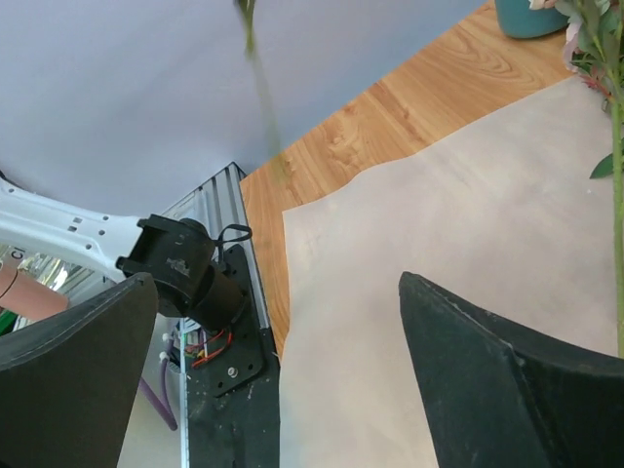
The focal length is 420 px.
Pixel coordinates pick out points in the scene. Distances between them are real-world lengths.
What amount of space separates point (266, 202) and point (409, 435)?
37.0 centimetres

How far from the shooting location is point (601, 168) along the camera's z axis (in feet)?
1.188

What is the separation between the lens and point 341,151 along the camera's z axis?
1.883 feet

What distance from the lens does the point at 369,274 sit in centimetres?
42.7

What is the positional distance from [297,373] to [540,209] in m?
0.263

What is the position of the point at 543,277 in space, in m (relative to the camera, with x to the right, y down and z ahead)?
(0.179, 0.034, 0.337)

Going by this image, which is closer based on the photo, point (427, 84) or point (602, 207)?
point (602, 207)

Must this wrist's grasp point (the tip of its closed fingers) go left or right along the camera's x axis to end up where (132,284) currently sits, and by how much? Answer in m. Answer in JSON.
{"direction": "left", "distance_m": 0.037}

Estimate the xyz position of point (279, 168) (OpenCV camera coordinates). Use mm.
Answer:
(-51, -100, 637)

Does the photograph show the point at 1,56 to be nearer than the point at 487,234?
No

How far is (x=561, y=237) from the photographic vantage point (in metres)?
0.348

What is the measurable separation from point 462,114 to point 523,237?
188 millimetres

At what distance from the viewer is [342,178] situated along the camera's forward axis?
0.539 meters

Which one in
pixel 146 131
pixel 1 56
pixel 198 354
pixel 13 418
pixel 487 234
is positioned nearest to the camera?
pixel 13 418

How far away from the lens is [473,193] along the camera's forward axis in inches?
16.44

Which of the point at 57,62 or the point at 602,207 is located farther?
the point at 57,62

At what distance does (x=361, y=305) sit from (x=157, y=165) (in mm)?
455

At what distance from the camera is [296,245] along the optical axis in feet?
1.674

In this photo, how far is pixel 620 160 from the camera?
1.102ft

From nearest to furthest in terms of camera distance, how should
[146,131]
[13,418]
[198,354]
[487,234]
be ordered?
[13,418] → [487,234] → [198,354] → [146,131]

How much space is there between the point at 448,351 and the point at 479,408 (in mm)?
18

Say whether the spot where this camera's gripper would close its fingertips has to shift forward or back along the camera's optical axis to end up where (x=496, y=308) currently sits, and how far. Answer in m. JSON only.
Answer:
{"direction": "forward", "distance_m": 0.192}

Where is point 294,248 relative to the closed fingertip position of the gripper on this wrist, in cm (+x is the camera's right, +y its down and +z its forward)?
(-0.5, 0.0, 36.3)

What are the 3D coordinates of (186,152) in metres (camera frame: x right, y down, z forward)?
(-0.211, -0.137, 0.688)

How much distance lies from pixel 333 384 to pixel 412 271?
0.418ft

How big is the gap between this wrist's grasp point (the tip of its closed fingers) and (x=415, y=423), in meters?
0.235

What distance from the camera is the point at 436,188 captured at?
44.6 cm
